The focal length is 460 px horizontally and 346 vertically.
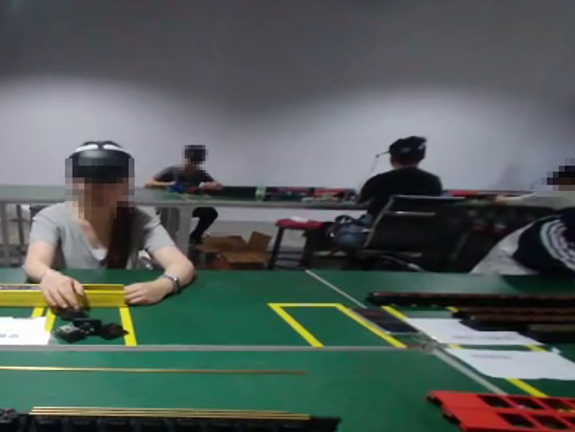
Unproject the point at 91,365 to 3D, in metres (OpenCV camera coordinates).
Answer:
(-0.313, 0.327, 0.696)

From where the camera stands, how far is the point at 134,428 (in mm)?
480

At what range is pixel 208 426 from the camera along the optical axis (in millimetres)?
517

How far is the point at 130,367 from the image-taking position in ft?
2.340

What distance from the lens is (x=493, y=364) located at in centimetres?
104.2

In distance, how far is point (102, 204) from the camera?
133.0 cm

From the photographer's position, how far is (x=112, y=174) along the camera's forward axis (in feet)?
4.306

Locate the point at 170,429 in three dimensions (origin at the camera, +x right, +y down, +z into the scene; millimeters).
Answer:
(-123, 334, 496)

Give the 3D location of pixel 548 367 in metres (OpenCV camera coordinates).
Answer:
(0.491, 0.404, 1.085)

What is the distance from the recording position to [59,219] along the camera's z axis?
137.0 cm

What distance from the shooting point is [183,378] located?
706 mm

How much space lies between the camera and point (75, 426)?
0.454m
